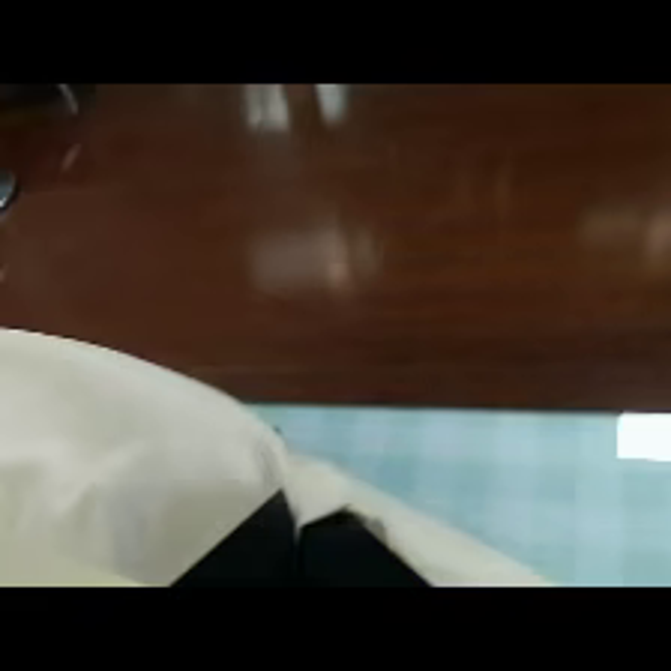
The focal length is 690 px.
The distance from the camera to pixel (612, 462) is 0.649 m.
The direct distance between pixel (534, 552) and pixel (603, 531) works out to 0.064 m.
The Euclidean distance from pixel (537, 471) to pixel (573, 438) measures 0.049 m.
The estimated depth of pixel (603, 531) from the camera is 0.623 m.
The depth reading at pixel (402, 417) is 0.734 m.
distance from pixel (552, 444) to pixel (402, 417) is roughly 0.151 m
